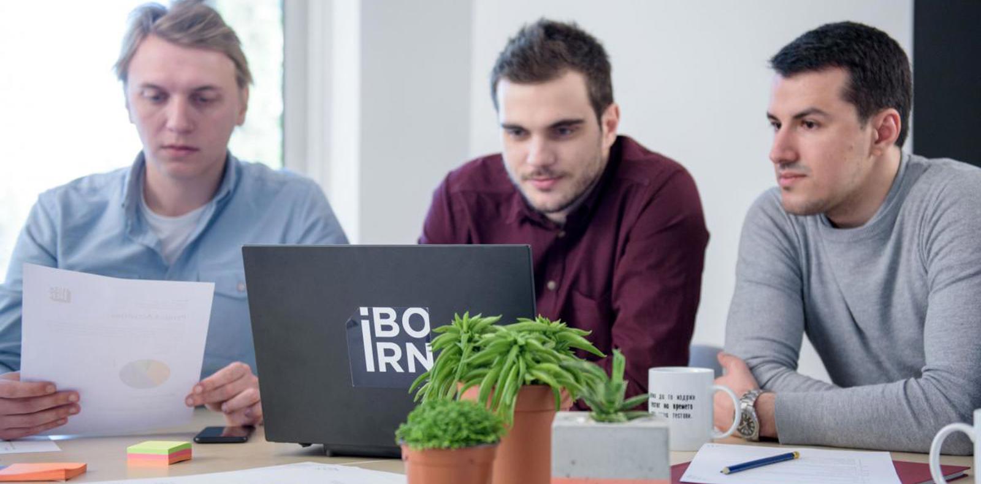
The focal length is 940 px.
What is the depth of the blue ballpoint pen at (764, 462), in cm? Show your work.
Edge pixels: (720, 471), (799, 454)
Actual span across the view ≈ 9.6 cm
Apparent span = sqrt((799 - 720)^2 + (471 - 454)^2) = 81 px
Distance from the camera = focal length * actual span / apparent span = 940 * 9.6 / 81 = 111.4 cm
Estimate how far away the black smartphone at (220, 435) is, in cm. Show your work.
Edge pixels: (195, 436), (251, 435)
Actual span across the view ≈ 8.1 cm
Apparent span = sqrt((251 - 195)^2 + (436 - 435)^2) = 56 px
Distance from the camera = focal length * actual span / apparent span = 940 * 8.1 / 56 = 136.0 cm
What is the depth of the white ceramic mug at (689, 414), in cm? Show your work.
Edge pixels: (647, 409), (741, 409)
Actual span across the view ≈ 12.0 cm
Apparent span = 741 - 647 = 94 px
Distance from the camera = focal length * actual span / apparent span = 940 * 12.0 / 94 = 120.0 cm
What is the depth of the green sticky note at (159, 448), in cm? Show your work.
Edge pixels: (127, 447), (192, 447)
Actual span across the view ≈ 8.2 cm
Apparent span = 192 - 127 = 65 px
Distance from the camera = focal length * actual span / apparent span = 940 * 8.2 / 65 = 118.6 cm
